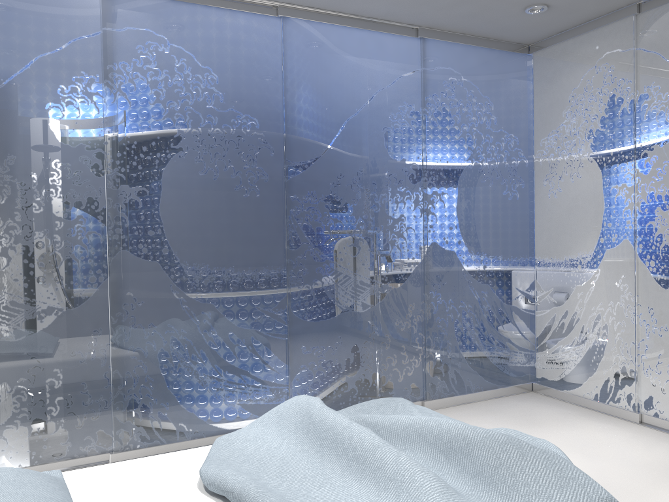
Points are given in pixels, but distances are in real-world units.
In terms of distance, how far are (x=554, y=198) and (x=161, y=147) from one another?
113 inches

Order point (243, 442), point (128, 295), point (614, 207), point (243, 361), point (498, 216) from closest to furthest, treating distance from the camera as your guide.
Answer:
point (243, 442)
point (128, 295)
point (243, 361)
point (614, 207)
point (498, 216)

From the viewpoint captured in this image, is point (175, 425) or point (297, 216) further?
point (297, 216)

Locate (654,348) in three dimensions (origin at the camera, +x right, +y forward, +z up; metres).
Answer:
(2.06, 3.73, -0.63)

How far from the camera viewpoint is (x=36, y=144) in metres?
3.11

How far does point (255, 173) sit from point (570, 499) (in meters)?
2.57

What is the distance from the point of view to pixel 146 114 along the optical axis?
3333 mm

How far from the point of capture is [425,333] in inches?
164

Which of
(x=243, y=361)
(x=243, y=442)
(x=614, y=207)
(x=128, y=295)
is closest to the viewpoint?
(x=243, y=442)

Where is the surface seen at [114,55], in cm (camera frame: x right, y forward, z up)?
(-124, 325, 110)

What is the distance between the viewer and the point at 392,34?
4038 millimetres

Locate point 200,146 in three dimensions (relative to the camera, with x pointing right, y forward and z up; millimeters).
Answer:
(-805, 3475, 625)

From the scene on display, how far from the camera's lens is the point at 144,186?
3335mm

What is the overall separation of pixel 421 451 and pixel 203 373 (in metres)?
1.78

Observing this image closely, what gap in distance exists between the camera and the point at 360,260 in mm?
3954

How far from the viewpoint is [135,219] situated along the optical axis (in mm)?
3317

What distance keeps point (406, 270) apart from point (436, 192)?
0.61 m

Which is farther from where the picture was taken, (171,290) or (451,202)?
(451,202)

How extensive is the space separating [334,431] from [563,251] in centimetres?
285

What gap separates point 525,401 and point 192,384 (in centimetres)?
250

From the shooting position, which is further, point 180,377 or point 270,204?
point 270,204

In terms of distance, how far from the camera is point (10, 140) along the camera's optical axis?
10.0 feet

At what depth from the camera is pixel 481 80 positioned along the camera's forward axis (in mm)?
4366
